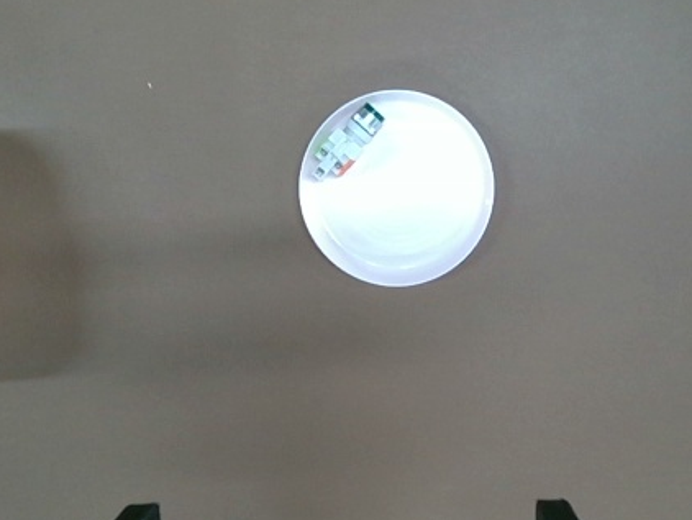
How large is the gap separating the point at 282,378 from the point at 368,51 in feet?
1.101

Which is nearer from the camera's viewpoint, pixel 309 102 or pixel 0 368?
pixel 309 102

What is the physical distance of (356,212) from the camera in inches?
24.59

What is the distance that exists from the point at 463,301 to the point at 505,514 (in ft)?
0.793

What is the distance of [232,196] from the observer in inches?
25.12

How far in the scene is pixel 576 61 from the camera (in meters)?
0.580

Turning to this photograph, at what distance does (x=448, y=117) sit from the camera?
59.0cm

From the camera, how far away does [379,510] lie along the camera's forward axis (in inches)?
26.70

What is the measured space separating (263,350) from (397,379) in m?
0.142

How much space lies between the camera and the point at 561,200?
0.602 m

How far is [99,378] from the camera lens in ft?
2.254

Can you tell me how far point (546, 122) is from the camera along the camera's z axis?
592 millimetres

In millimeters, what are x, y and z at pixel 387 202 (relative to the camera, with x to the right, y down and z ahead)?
(42, -55, 620)

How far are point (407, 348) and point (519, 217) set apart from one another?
17.2 cm

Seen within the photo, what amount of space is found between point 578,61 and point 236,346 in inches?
17.14

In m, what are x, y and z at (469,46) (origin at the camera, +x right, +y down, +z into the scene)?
(0.116, -0.198, 0.589)

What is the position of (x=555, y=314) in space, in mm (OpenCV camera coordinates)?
(210, 54, 621)

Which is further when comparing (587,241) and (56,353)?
(56,353)

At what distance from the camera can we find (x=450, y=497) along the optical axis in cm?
66.7

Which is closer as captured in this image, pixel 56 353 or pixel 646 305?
pixel 646 305

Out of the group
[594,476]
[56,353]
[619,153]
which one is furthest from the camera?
[56,353]

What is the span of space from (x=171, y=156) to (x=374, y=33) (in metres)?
0.229

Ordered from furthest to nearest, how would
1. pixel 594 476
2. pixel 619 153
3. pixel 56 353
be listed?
pixel 56 353, pixel 594 476, pixel 619 153
